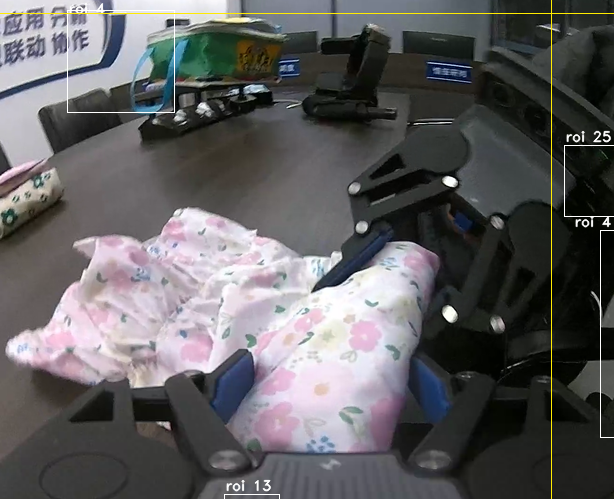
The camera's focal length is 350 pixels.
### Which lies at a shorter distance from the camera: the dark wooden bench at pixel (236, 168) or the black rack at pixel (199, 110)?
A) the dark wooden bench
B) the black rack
A) the dark wooden bench

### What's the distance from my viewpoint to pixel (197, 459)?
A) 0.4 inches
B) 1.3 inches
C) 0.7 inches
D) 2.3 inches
D) 2.3 inches

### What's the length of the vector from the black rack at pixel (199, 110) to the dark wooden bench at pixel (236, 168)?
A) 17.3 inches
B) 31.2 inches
A) 17.3 inches

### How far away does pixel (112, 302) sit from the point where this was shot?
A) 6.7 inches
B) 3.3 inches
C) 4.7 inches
A) 6.7 inches

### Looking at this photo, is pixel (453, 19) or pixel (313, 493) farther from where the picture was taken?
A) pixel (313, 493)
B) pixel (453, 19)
B) pixel (453, 19)

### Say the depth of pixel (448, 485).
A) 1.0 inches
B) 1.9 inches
B) 1.9 inches

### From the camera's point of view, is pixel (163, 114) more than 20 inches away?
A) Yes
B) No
A) Yes

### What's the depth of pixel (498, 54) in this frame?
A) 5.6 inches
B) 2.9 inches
A) 5.6 inches

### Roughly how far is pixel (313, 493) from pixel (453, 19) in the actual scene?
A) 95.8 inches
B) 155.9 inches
B) 155.9 inches

